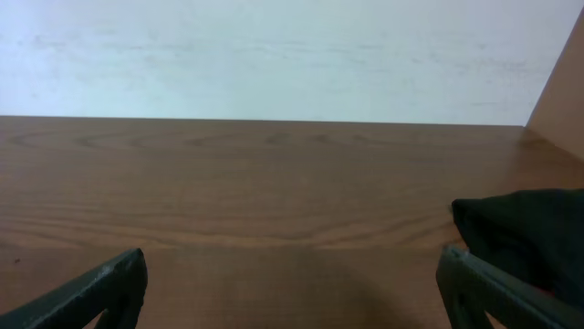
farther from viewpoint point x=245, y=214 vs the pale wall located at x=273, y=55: The pale wall located at x=273, y=55
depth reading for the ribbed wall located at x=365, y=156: Not in the image
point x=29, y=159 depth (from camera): 17.8 inches
